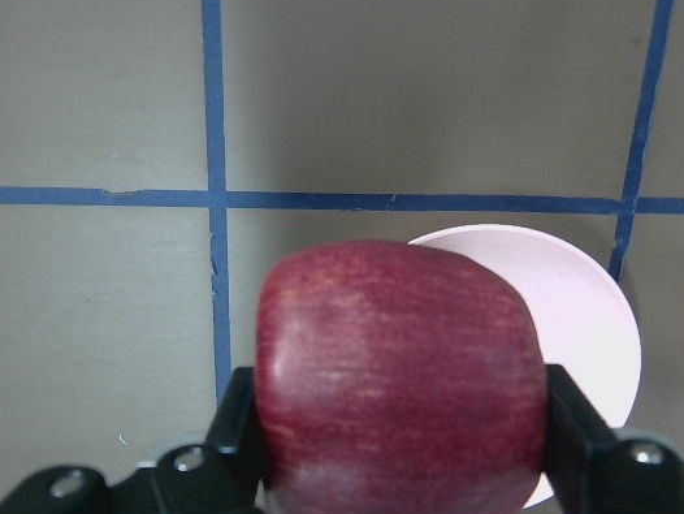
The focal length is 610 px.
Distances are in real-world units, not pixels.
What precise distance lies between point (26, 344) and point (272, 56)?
231 millimetres

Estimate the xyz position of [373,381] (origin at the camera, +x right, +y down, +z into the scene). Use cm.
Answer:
(0.7, 2.5, 12.4)

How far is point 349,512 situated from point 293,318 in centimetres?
4.2

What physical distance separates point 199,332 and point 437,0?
0.237 meters

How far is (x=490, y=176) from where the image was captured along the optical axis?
35.1 cm

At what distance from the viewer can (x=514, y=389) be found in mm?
130

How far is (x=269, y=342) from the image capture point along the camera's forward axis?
0.438 ft

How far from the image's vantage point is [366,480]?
0.124 m

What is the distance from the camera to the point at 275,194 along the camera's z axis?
352 mm

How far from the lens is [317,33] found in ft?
1.062

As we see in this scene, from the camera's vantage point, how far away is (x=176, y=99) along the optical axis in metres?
0.333

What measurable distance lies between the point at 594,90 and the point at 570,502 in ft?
0.891

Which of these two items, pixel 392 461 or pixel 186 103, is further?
pixel 186 103

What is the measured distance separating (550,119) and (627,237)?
89 mm

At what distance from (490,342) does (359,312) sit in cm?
2.9

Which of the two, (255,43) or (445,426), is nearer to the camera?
(445,426)

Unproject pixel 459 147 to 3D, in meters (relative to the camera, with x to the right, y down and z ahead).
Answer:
(0.067, -0.062, 0.345)

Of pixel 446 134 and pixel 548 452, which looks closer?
pixel 548 452

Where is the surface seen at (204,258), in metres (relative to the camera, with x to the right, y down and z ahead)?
(-0.081, 0.001, 0.363)

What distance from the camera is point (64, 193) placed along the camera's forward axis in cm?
34.9

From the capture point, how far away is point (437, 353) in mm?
127
